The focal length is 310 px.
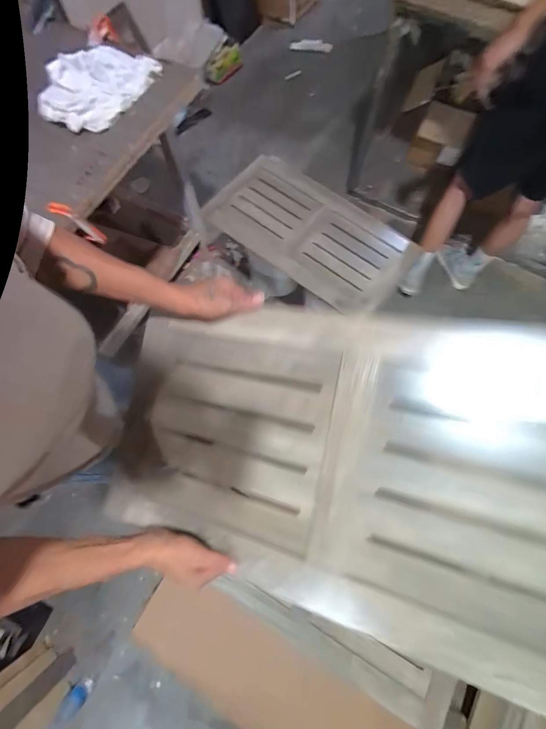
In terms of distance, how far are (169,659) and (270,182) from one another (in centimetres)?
179.2

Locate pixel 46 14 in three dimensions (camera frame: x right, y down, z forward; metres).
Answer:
(-0.697, -1.074, 0.941)

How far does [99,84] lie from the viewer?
80.4 centimetres

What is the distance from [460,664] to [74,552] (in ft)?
1.54

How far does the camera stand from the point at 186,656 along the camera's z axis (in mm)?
1073

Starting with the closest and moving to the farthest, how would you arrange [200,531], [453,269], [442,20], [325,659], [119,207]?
[200,531] < [325,659] < [442,20] < [453,269] < [119,207]

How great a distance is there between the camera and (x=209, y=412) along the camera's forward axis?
498mm

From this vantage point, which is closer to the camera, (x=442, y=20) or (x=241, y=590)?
(x=241, y=590)

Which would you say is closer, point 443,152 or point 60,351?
point 60,351

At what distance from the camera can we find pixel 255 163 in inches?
48.80

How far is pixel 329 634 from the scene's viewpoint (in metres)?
0.76

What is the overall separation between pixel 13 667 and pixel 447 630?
1.48m

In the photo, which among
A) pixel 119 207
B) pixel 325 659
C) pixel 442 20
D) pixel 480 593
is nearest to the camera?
pixel 480 593

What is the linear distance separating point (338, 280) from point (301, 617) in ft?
3.29

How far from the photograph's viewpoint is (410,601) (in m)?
0.37

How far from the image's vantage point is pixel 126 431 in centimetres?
59.1

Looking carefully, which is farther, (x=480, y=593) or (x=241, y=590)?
(x=241, y=590)

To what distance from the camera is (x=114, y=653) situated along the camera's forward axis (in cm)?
112.2

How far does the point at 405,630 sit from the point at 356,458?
0.646 feet

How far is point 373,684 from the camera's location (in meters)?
0.71

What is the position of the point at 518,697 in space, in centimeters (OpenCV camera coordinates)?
(25.0, 33.9, 31.2)

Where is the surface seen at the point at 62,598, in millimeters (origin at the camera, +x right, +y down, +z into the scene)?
(-812, 898, 1178)

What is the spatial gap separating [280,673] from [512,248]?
83.61 inches
